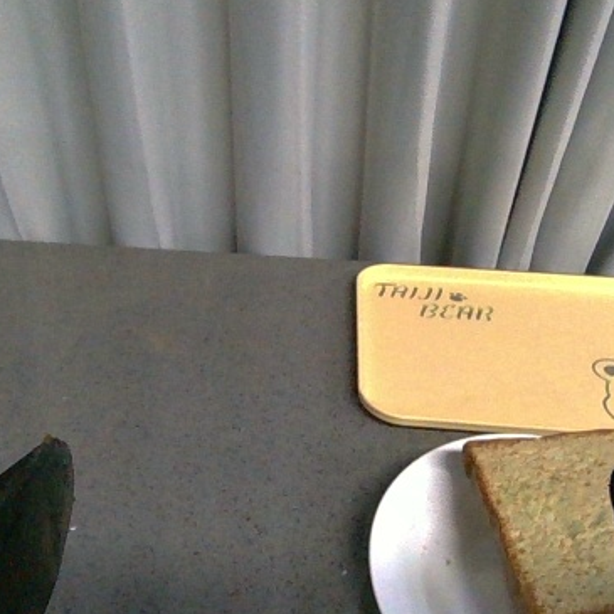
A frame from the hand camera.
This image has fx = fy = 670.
the plate at <448, 606> vertical offset from gripper line, end-effector frame: 9.0 in down
TCP approach offset of the plate at <448, 606>: 5.8 in
the plate at <448, 606> side-to-side offset from the gripper axis: 3.1 in to the right
